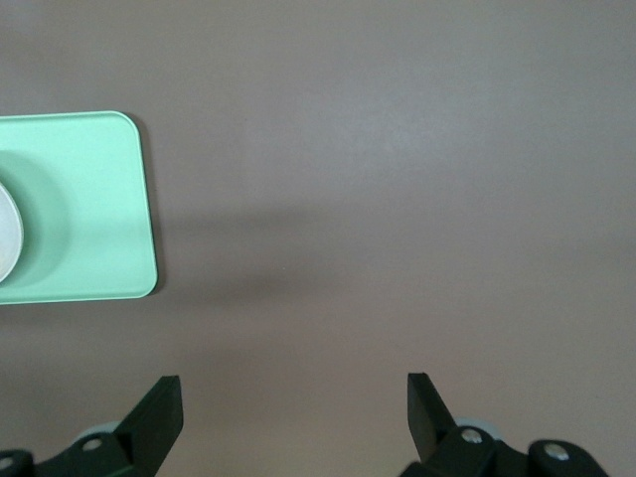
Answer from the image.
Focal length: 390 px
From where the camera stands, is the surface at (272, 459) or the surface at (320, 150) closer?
the surface at (320, 150)

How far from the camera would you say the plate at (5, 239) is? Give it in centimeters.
55.4 cm

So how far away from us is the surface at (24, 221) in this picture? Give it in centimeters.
55.2 cm

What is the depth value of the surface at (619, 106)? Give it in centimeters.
51.5 cm

